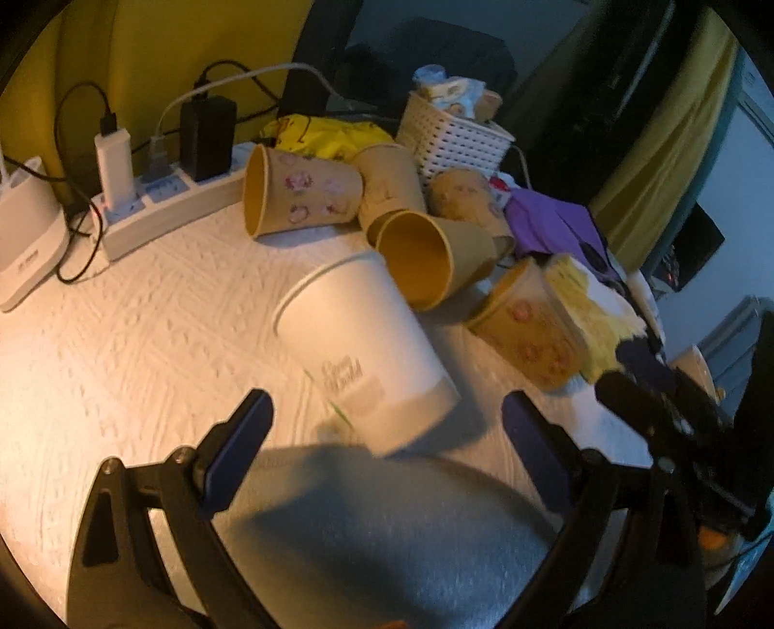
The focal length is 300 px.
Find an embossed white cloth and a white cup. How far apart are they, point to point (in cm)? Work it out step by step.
Embossed white cloth: pixel (145, 349), depth ≈ 13.2 cm
White cup: pixel (363, 339), depth ≈ 12.2 cm
Gap in the image plane ≈ 13.2 cm
Depth gap = 13.2 − 12.2 = 1.0 cm
Straight-line distance = √(gap in the image plane² + depth gap²) = √(13.2² + 1.0²) = 13.2 cm
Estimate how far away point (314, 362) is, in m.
0.127
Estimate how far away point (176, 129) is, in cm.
17.5
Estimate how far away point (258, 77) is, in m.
0.186
